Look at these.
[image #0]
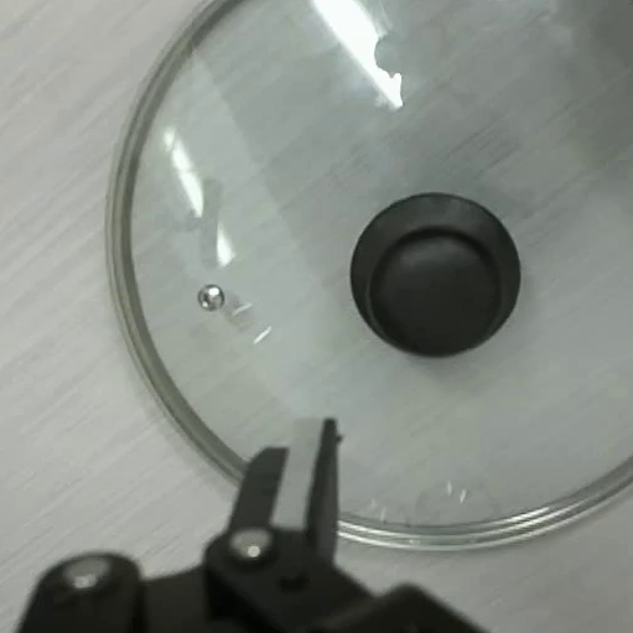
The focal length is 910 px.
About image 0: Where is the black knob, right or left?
right

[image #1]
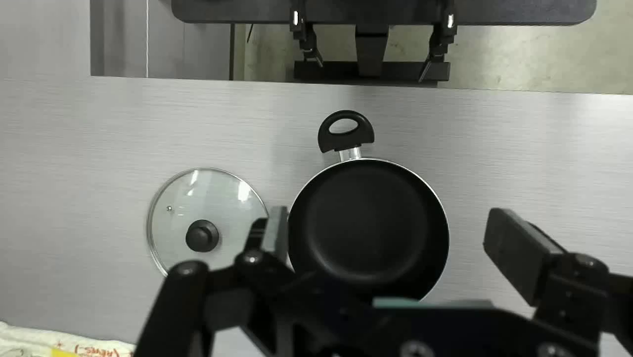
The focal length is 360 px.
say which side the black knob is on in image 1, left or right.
left

